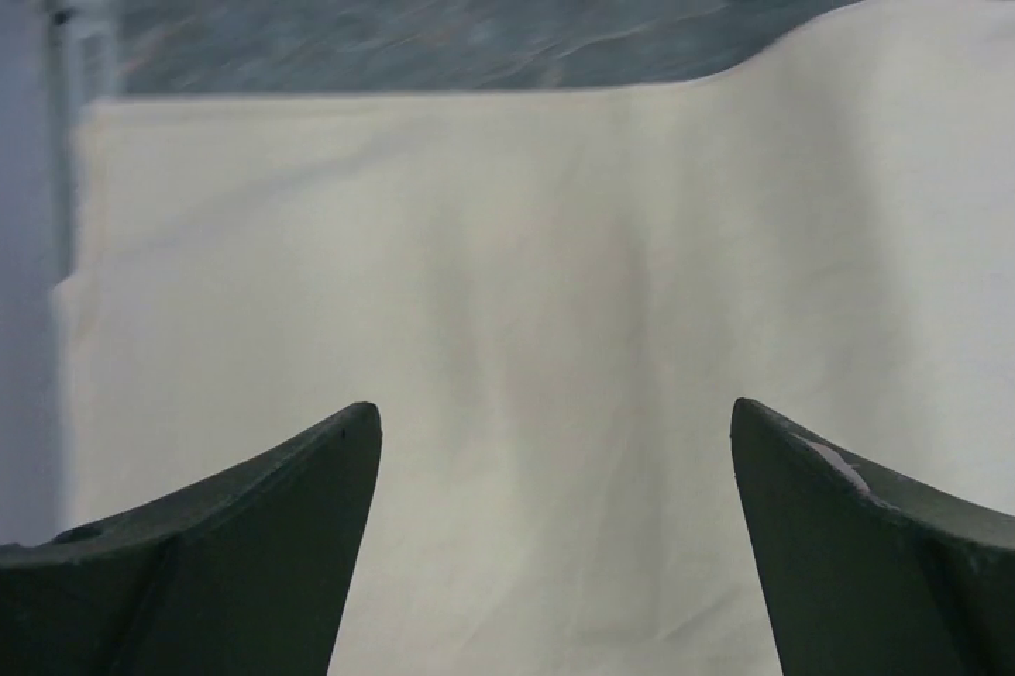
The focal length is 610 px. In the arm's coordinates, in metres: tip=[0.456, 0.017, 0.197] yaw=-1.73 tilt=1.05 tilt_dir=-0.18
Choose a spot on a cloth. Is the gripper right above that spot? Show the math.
Cloth: pixel (814, 231)
Going straight down, the gripper lands at: (545, 432)
Offset right in the image ≈ 0.154 m
Offset up in the image ≈ 0.113 m
Image right, in the arm's axes = (cos(yaw), sin(yaw)) = (cos(-1.73), sin(-1.73)) = (-0.159, -0.987)
Image up, in the arm's axes = (-sin(yaw), cos(yaw)) = (0.987, -0.159)
Move = offset right * image right + offset up * image up = 0.154 * (-0.159, -0.987) + 0.113 * (0.987, -0.159) = (0.087, -0.170) m
Goal = tip + move = (0.456, 0.017) + (0.087, -0.170) = (0.543, -0.153) m
Distance to move = sqrt(0.087^2 + (-0.170)^2) = 0.191 m
Lined up (within 0.02 m)? 0.191 >= 0.02, so no
